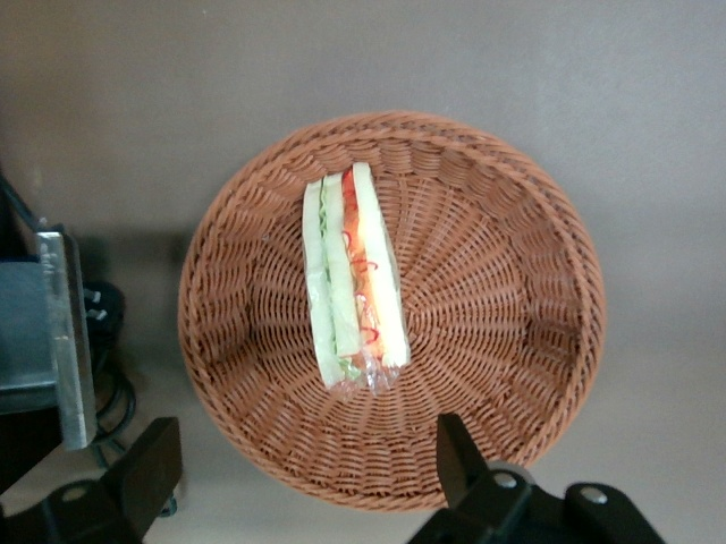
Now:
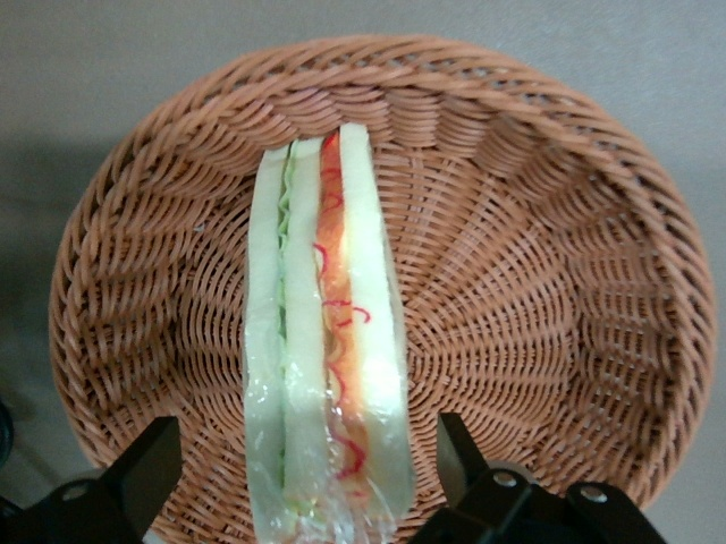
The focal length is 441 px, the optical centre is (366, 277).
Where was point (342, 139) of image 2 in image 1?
[354, 173]
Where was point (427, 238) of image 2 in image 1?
[413, 230]
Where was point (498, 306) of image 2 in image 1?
[466, 273]
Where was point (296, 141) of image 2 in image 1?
[326, 176]
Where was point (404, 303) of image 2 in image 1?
[403, 276]
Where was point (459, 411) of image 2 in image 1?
[450, 356]
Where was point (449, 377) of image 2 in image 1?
[440, 328]
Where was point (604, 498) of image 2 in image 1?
on the gripper
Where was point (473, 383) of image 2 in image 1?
[457, 331]
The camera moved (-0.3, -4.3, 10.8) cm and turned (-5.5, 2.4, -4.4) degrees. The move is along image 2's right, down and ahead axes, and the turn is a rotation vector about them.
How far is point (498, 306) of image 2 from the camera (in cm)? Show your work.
Match in image 1: (466, 273)
Lens distortion: small
Without the rotation = (466, 273) rotated by (5.5, -2.4, 4.4) degrees = (449, 238)
Parallax in y = 238 − 306 = -68 px
Pixels from centre = 238 − 277 = -39 px
Depth = (focal length × move down − pixels from centre × move ahead) ÷ parallax = (441 × (-4.3) − (-39) × 10.8) ÷ (-68) = (-1896.3 − (-421.2)) ÷ (-68) = -1475.1 ÷ (-68) = 21.7 cm
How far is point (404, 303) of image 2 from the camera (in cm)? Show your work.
Match in image 1: (403, 276)
Lens distortion: small
Without the rotation = (403, 276) rotated by (5.5, -2.4, 4.4) degrees = (386, 236)
Parallax in y = 236 − 303 = -67 px
Pixels from centre = 236 − 277 = -41 px
Depth = (focal length × move down − pixels from centre × move ahead) ÷ parallax = (441 × (-4.3) − (-41) × 10.8) ÷ (-67) = (-1896.3 − (-442.8)) ÷ (-67) = -1453.5 ÷ (-67) = 21.7 cm
